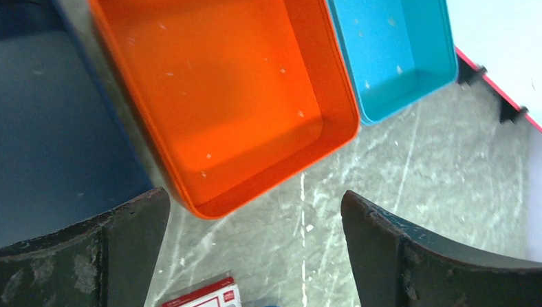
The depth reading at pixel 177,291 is 0.26 metres.
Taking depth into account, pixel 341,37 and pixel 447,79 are 0.18 metres apart.
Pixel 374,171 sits 0.39 metres from the camera.
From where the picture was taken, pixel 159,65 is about 0.25 metres away.
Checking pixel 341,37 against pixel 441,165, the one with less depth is pixel 341,37.
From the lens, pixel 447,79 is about 0.38 metres away.
